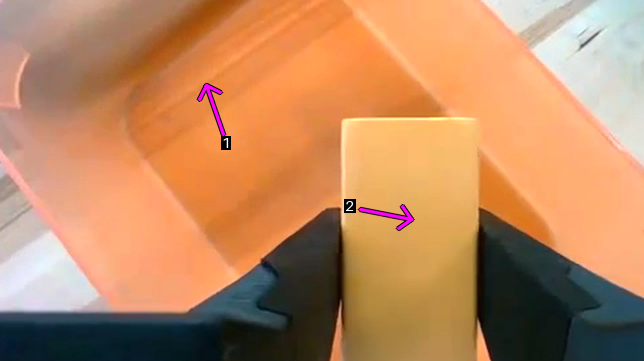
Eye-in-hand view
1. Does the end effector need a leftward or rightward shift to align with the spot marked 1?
left
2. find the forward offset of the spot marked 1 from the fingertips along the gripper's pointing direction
0.085 m
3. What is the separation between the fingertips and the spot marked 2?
0.020 m
